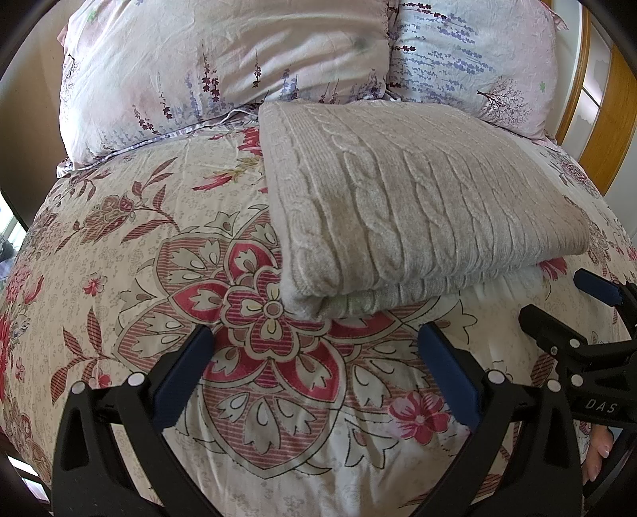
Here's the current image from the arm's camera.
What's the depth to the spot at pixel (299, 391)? 9.6 cm
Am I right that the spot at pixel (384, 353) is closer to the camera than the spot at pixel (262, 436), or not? No
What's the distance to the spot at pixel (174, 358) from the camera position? 7.6 cm
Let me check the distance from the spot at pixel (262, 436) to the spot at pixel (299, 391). 2.7 cm
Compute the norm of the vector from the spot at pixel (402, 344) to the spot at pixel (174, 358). 9.9 cm
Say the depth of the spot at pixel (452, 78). 25.1 cm
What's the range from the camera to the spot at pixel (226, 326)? 11.4 cm
